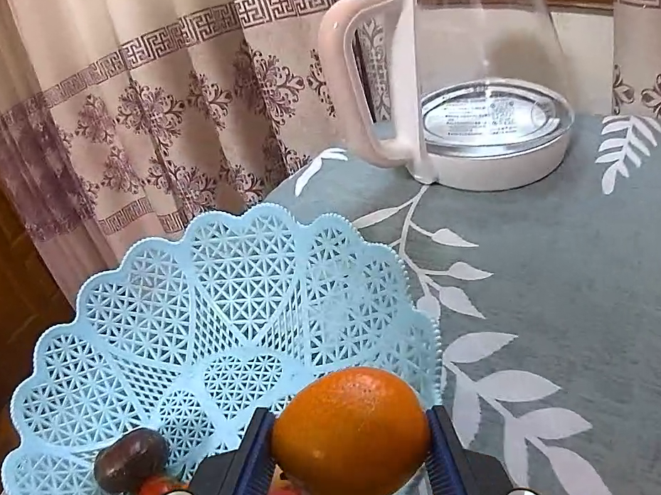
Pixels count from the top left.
1. Tell me how far it is between the brown fruit seen at (130, 461) and the light blue lattice basket seen at (209, 326). [centimetres] A rough figure will do.
10
2. Could you tell me the width of the small orange seen at (351, 439)? [centimetres] A rough figure will do.
4
3. What distance is the brown fruit seen at (130, 461) from the camera at? [centimetres] A rough figure will do.
17
4. Please report the distance between the lens and the light blue lattice basket seen at (209, 326). [centimetres] A rough figure will do.
25
